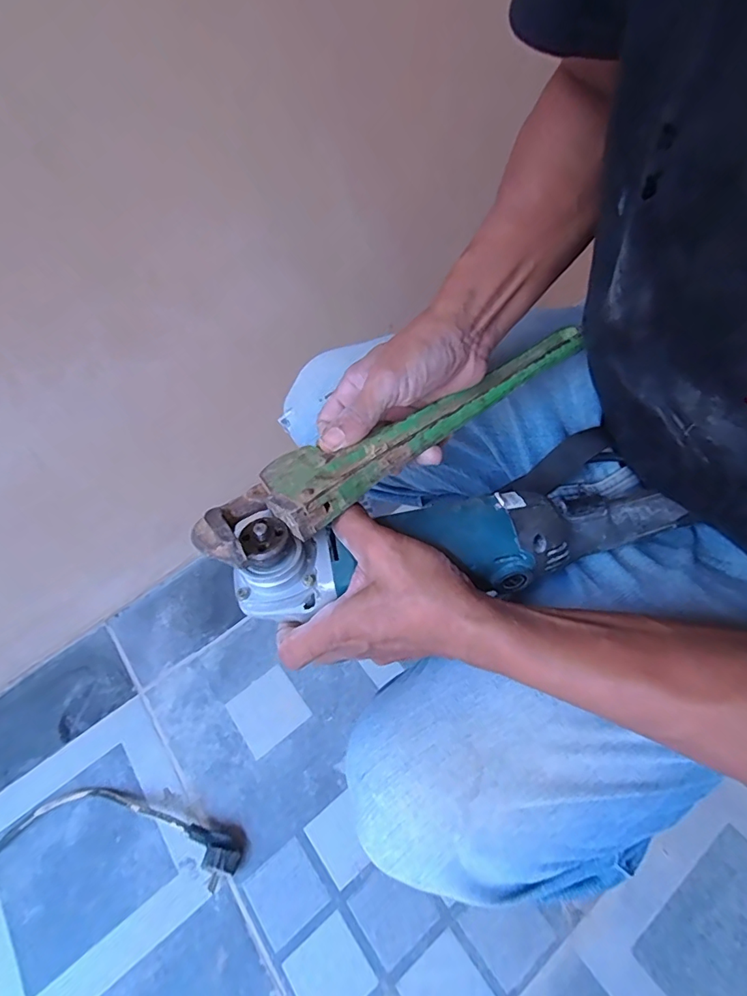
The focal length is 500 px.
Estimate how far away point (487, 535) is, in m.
0.314
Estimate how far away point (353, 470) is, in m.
0.334
